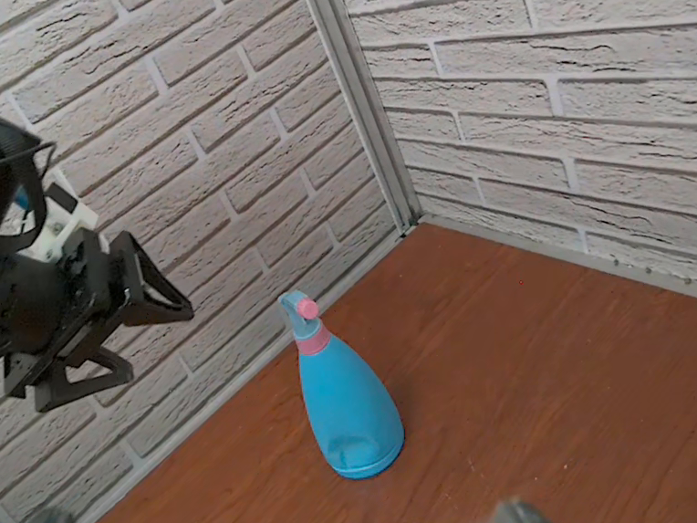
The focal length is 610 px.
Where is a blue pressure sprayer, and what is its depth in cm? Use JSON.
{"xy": [352, 413], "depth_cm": 57.0}
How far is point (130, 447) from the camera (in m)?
0.80
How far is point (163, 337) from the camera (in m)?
0.80
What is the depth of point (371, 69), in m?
0.88
